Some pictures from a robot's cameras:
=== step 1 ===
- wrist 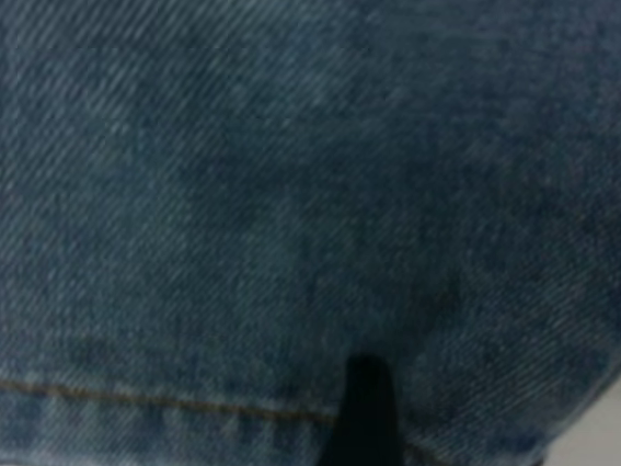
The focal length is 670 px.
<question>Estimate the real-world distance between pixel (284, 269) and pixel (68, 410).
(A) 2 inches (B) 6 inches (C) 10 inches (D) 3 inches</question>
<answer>(A)</answer>
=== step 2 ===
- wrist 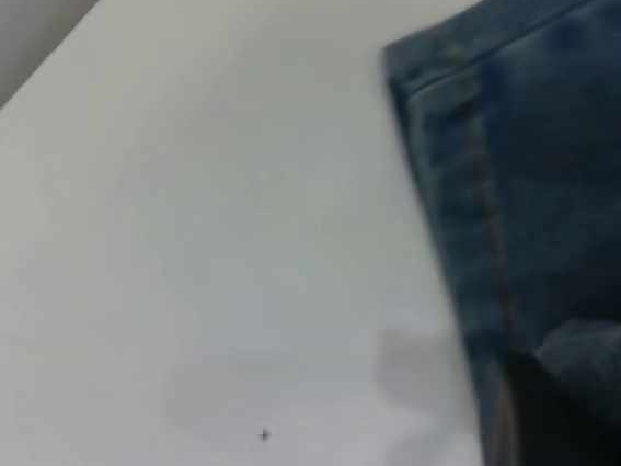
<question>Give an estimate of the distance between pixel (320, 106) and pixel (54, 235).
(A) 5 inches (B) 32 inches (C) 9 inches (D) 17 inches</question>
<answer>(A)</answer>
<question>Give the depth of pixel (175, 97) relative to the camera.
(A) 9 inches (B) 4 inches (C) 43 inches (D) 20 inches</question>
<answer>(A)</answer>
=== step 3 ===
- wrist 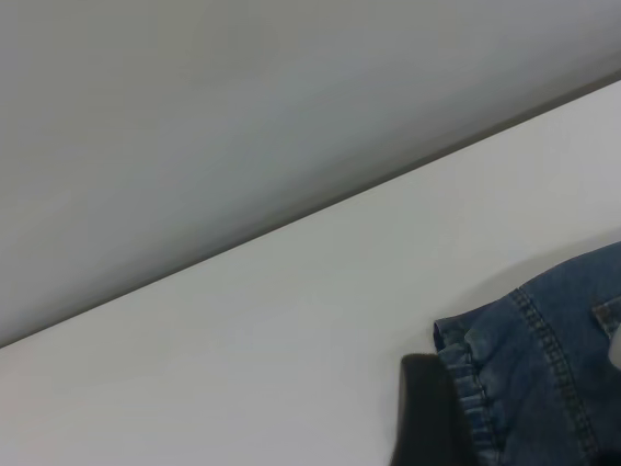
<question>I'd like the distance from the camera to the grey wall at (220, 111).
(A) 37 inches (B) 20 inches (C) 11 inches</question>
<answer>(B)</answer>
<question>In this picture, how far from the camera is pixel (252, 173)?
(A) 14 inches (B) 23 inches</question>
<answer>(B)</answer>
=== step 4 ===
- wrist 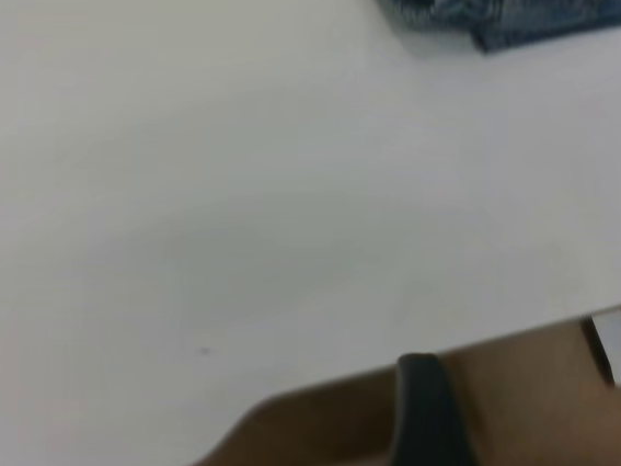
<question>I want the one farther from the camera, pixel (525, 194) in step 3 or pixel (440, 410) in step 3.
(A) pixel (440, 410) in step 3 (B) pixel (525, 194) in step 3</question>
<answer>(B)</answer>
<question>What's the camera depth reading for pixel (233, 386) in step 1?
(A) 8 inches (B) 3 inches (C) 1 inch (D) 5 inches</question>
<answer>(D)</answer>
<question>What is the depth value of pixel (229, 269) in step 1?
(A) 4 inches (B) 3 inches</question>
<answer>(A)</answer>
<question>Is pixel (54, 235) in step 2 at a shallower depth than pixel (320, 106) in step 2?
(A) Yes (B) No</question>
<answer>(B)</answer>
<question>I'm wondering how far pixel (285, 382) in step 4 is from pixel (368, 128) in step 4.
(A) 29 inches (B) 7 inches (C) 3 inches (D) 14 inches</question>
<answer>(B)</answer>
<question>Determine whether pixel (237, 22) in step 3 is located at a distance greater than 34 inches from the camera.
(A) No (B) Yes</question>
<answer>(A)</answer>
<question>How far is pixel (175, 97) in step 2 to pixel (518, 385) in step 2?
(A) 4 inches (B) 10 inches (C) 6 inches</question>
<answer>(C)</answer>
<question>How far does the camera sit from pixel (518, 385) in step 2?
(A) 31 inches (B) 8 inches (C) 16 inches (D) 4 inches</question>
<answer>(D)</answer>
